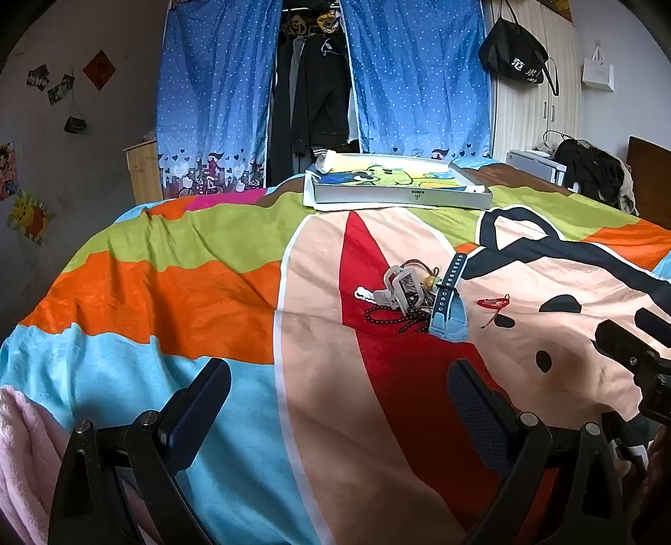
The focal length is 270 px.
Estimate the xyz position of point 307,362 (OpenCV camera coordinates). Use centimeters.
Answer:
(-2.6, 8.3, 23.8)

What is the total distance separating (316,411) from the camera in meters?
0.199

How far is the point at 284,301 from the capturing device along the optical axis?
34.4 centimetres

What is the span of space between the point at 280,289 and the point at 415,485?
0.929ft

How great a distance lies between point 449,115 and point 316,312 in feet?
3.716

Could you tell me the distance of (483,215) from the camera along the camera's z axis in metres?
0.460

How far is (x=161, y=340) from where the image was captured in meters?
0.232

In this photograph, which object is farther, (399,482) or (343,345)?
(343,345)

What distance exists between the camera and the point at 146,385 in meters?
0.186

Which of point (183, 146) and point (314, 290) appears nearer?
point (314, 290)

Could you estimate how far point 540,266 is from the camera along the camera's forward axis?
36.4 centimetres

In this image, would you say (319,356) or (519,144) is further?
(519,144)

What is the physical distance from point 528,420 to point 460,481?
126mm

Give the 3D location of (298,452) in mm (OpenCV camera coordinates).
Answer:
(-27, 128, 159)

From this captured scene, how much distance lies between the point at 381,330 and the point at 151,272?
37.2cm

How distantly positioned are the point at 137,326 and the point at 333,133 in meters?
1.186

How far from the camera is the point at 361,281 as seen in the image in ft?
1.250

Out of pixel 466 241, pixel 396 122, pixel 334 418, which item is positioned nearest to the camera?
pixel 334 418

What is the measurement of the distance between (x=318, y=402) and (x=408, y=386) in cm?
7.7

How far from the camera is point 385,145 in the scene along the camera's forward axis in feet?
3.583

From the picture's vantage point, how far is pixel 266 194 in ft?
2.180

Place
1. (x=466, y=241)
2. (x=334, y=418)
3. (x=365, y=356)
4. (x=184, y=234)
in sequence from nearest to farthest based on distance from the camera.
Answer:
(x=334, y=418)
(x=365, y=356)
(x=466, y=241)
(x=184, y=234)

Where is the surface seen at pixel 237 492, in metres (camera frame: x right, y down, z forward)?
(-0.065, 0.143, 0.122)
